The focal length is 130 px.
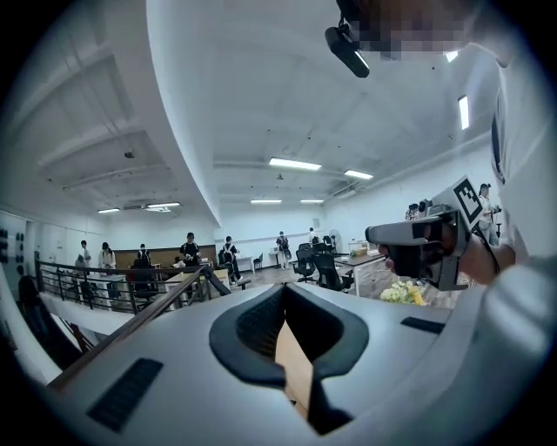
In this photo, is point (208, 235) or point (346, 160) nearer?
point (346, 160)

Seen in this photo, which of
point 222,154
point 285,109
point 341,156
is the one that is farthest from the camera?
point 341,156

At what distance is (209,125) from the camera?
2.063m

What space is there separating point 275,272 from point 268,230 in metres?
2.078

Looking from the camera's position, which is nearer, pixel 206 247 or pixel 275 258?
pixel 206 247

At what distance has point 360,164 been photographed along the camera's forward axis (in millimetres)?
4345

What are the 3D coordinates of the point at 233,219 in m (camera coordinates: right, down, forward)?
(-2.169, -0.033, 6.021)

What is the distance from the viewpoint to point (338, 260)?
7.771 feet

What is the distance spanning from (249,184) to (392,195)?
592.8 cm

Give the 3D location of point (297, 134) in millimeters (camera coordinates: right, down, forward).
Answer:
(428, -2096, 2855)

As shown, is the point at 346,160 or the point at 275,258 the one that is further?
the point at 275,258

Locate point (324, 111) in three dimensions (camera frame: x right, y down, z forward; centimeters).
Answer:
(93.3, -229.8, 220.7)

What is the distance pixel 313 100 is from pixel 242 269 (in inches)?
257.19

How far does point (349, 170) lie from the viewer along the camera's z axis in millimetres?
3505

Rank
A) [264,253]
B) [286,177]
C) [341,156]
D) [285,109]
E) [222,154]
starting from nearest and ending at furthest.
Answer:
[285,109] < [222,154] < [341,156] < [286,177] < [264,253]

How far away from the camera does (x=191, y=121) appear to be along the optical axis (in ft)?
3.781

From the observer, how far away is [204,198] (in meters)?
2.122

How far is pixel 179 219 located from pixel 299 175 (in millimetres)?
5500

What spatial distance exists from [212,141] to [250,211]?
3955 mm

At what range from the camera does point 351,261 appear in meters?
2.121

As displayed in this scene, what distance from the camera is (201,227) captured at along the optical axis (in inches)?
215.34

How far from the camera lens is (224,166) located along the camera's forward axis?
134.87 inches

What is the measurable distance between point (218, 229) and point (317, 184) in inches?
196.14
